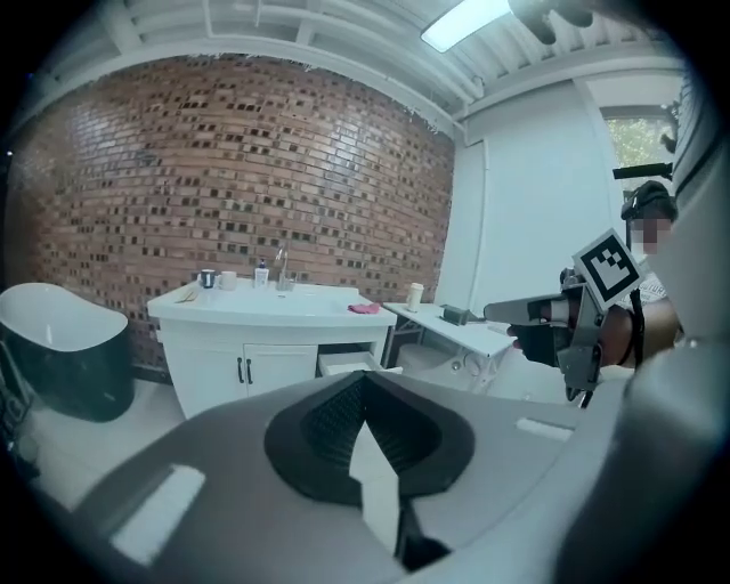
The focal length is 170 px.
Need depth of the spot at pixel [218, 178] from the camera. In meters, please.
Approximately 0.695 meters
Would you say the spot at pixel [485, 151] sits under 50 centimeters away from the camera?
No
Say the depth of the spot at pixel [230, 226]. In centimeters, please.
Approximately 80.0 centimeters
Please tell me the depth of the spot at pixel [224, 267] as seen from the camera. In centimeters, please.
Approximately 83.2 centimeters
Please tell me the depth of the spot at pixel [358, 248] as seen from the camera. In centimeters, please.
Approximately 118.2 centimeters
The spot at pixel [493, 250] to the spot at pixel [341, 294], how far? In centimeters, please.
Approximately 121.9 centimeters
